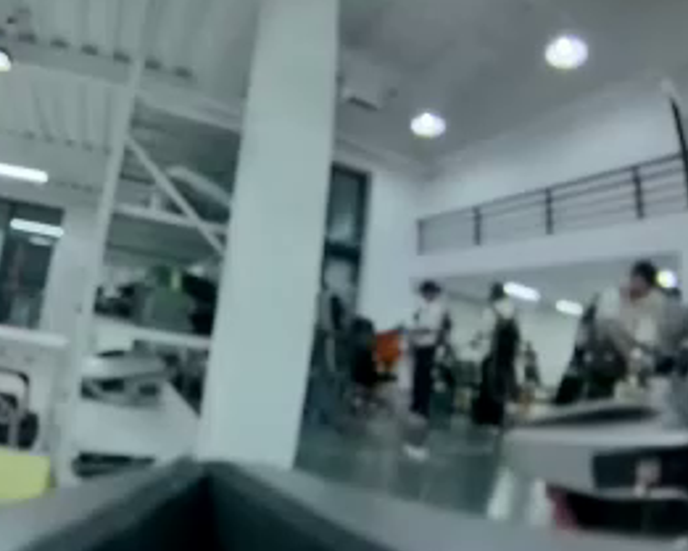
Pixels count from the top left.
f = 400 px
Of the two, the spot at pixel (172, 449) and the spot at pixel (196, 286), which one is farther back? The spot at pixel (196, 286)
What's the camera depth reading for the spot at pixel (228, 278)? 4.1 ft
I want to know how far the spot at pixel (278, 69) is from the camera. 4.2 ft
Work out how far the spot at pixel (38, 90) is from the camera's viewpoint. 8.5 ft
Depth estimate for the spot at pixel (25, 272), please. 12.7 ft
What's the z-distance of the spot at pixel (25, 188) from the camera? 12.6 ft
